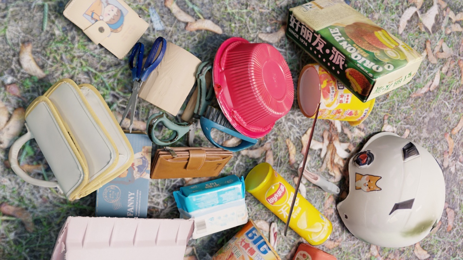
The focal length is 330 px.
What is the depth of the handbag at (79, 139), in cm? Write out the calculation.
Edge pixels: (18, 175), (112, 112)
Physical span across the line of sight ~ 17.4 cm
Span in the image = sqrt((112 - 18)**2 + (175 - 112)**2) = 113 px
Distance from the camera = focal length * physical span / span in the image = 330 * 17.4 / 113 = 50.8 cm
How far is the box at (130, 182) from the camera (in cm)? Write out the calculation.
Edge pixels: (126, 130), (121, 217)
Physical span across the line of sight ~ 15.2 cm
Span in the image = sqrt((126 - 121)**2 + (217 - 130)**2) = 87 px
Distance from the camera = focal length * physical span / span in the image = 330 * 15.2 / 87 = 57.7 cm
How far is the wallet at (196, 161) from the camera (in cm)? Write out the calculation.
Edge pixels: (152, 161), (231, 158)
Physical span across the line of sight ~ 14.1 cm
Span in the image = sqrt((231 - 152)**2 + (161 - 158)**2) = 79 px
Distance from the camera = focal length * physical span / span in the image = 330 * 14.1 / 79 = 58.9 cm
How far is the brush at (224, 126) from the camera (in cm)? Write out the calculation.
Edge pixels: (207, 106), (254, 144)
Physical span across the line of sight ~ 11.5 cm
Span in the image = sqrt((254 - 207)**2 + (144 - 106)**2) = 60 px
Distance from the camera = focal length * physical span / span in the image = 330 * 11.5 / 60 = 63.2 cm
